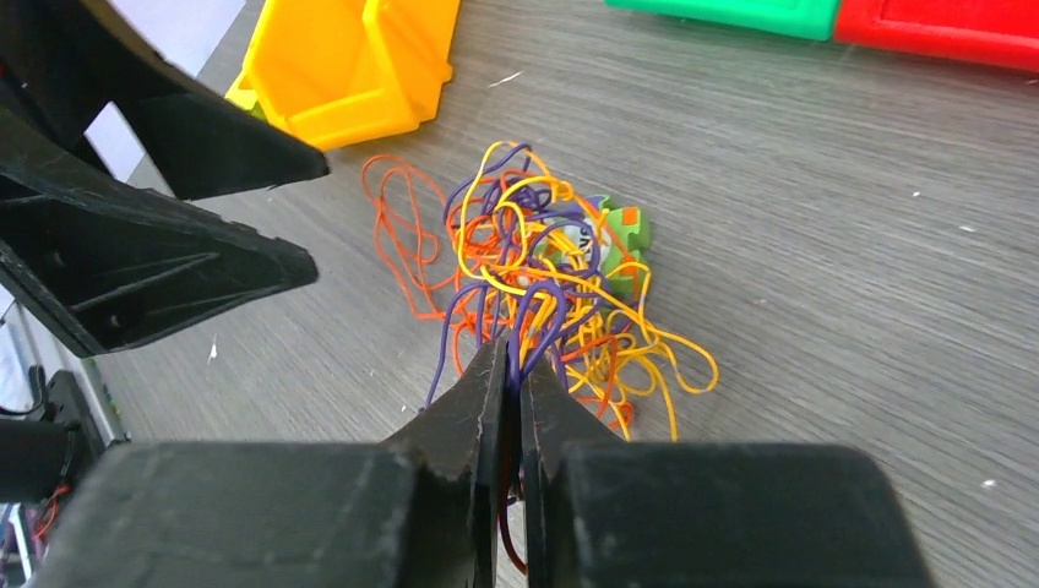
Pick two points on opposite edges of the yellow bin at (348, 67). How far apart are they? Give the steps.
True size ≈ 14.0 cm
Edge pixels: (243, 75), (451, 75)
Size in pixels = 451 − 243 = 208 px
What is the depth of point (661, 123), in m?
0.28
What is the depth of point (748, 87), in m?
0.26
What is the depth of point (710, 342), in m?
0.23
